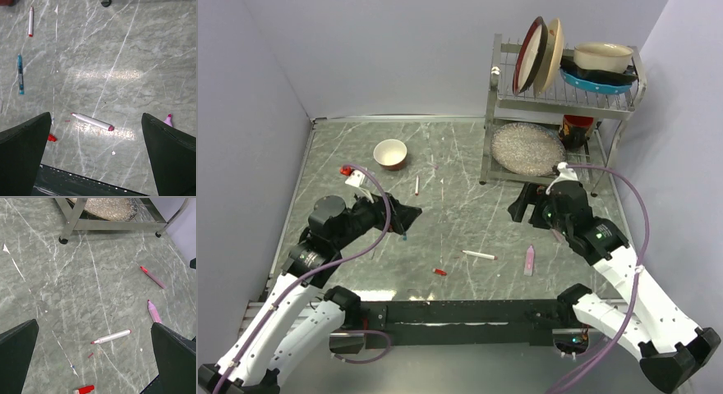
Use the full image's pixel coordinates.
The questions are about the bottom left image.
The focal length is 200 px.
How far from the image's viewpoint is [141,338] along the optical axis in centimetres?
49.5

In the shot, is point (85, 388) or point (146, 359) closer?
point (85, 388)

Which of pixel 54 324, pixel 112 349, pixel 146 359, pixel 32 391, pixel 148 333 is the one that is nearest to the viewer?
pixel 32 391

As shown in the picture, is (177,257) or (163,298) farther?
(177,257)

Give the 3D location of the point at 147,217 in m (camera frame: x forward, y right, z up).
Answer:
(0.706, 0.174, 0.277)

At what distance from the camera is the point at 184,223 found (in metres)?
0.765

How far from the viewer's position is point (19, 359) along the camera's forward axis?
0.118 meters

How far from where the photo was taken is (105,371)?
413 mm

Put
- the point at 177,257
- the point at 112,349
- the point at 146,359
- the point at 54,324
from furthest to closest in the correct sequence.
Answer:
the point at 177,257 > the point at 146,359 > the point at 112,349 > the point at 54,324

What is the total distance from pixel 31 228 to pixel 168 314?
0.440m

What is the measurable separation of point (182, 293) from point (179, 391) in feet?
2.021

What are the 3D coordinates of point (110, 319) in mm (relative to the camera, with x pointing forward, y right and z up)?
(477, 31, -58)

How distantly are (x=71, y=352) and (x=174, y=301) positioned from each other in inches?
14.97

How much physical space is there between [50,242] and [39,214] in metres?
0.089

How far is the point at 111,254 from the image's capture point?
22.75 inches

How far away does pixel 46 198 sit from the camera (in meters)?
0.553

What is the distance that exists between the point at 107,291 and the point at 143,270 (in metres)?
0.162

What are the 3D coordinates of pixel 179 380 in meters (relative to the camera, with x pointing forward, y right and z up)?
(0.093, 0.039, -0.041)

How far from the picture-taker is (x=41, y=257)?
464 mm

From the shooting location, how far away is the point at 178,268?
2.327 feet

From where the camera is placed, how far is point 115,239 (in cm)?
61.2

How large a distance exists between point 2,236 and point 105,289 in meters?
0.264

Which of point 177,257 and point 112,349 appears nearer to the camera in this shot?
point 112,349
